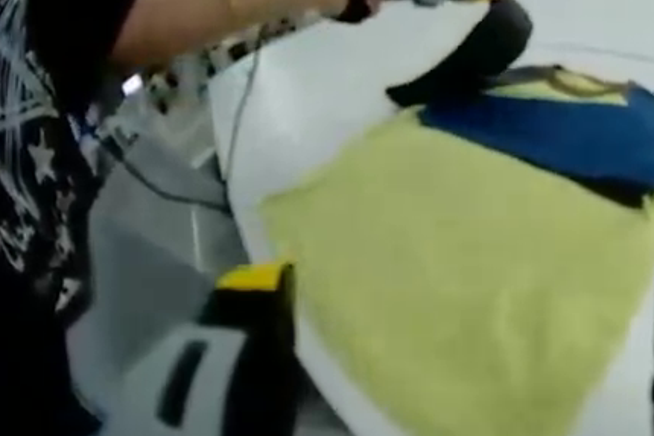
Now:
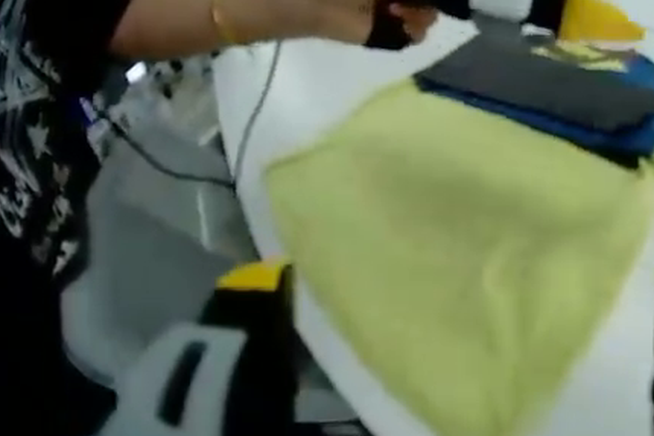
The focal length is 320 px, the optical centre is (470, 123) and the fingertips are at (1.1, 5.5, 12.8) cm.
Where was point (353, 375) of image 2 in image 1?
[362, 412]
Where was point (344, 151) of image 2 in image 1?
[343, 186]
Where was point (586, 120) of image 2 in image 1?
[587, 156]
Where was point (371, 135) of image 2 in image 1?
[371, 170]
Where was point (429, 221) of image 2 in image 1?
[433, 258]
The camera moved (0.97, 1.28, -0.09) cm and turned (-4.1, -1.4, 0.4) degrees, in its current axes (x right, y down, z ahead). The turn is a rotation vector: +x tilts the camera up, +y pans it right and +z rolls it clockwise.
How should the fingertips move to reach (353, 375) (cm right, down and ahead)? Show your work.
In image 1: (362, 412)
Lens distortion: too large to triangulate
Depth by eye: about 13.9 cm
Right of the camera: about -7.1 cm
Down from the camera: about 15.3 cm
From the fingertips = (right, down, depth) - fingertips = (-7.1, 15.3, 13.9) - (1.1, 5.5, 12.8) = (-8.2, 9.8, 1.1) cm
Between the fingers? no
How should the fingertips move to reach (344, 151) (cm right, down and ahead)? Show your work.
In image 1: (343, 186)
Lens distortion: too large to triangulate
Depth by eye: about 33.2 cm
Right of the camera: about -13.9 cm
Down from the camera: about 3.0 cm
From the fingertips = (right, down, depth) - fingertips = (-13.9, 3.0, 33.2) - (1.1, 5.5, 12.8) = (-15.0, -2.5, 20.4) cm
Between the fingers? no
